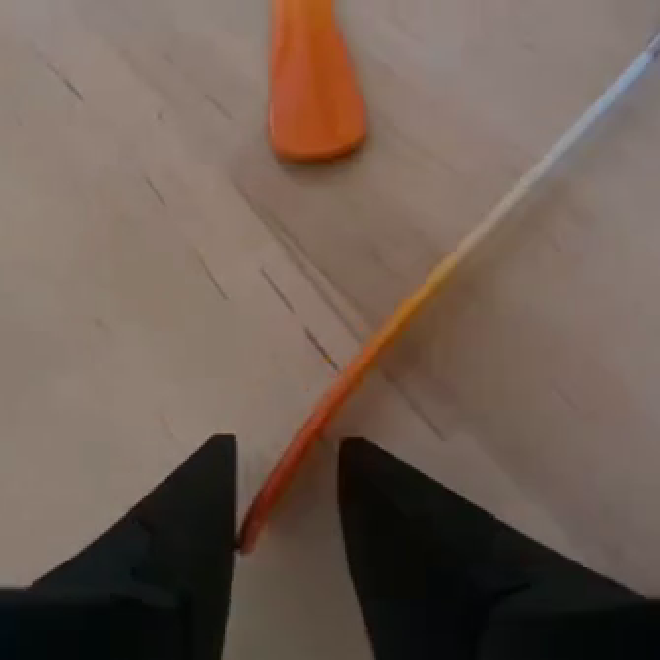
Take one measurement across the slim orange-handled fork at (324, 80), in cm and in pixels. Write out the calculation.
Real size ≈ 1.8 cm
Edge pixels: (270, 80), (355, 80)
Size in the image = 355 − 270 = 85 px
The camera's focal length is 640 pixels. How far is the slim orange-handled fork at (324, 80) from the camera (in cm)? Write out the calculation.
Depth = focal length × real size ÷ size in the image = 640 × 1.8 ÷ 85 = 13.6 cm
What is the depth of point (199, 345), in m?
0.127
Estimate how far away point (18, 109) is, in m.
0.156
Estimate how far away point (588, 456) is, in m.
0.105
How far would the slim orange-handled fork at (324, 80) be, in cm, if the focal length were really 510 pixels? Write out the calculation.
Depth = focal length × real size ÷ size in the image = 510 × 1.8 ÷ 85 = 10.8 cm
